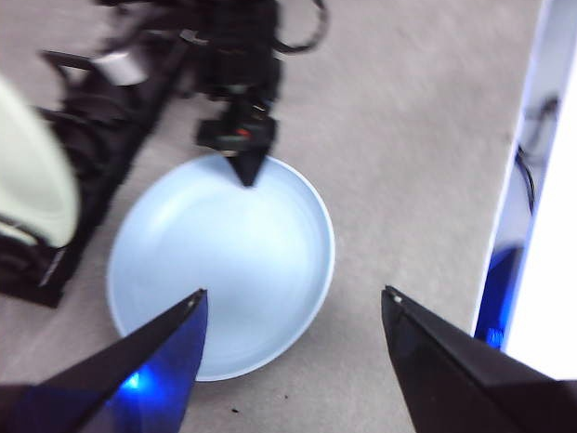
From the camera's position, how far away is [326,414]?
31.7 centimetres

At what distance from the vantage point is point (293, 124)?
42.5 centimetres

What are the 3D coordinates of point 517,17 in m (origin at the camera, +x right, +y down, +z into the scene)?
(0.225, -0.197, 0.414)

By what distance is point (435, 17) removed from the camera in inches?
17.17

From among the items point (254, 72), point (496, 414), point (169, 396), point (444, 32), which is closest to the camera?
point (496, 414)

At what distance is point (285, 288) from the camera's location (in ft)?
1.176

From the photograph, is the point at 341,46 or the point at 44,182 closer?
the point at 44,182

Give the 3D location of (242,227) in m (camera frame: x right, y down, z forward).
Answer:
(-0.043, 0.010, 0.391)

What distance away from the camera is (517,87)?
38.4 cm

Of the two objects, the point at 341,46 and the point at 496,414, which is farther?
the point at 341,46

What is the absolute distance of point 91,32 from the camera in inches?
21.91

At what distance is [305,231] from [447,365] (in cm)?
28.4

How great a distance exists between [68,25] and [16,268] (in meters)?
0.347

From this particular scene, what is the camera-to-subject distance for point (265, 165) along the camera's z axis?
15.37 inches

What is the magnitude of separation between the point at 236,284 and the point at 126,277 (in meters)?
0.101

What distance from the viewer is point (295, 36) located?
1.537ft

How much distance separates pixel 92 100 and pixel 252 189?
0.215 metres

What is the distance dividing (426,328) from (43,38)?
25.74 inches

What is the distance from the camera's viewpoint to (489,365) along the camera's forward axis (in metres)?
0.084

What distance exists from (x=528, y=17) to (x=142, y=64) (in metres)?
0.376

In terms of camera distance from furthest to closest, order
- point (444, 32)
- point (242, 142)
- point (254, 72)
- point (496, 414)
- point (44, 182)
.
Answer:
point (444, 32)
point (44, 182)
point (242, 142)
point (254, 72)
point (496, 414)

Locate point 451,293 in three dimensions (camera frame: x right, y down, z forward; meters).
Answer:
(0.127, 0.060, 0.329)

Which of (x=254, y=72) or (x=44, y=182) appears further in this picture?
(x=44, y=182)
